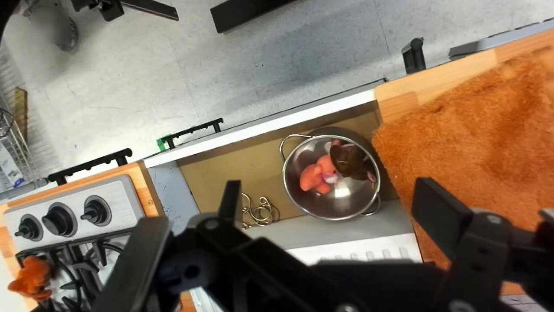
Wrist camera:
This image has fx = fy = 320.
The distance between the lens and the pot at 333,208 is 43 cm.
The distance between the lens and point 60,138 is 128 cm.
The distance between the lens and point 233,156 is 49 cm.
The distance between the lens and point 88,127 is 122 cm.
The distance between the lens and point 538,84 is 26 cm.
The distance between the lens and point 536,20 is 72 cm.
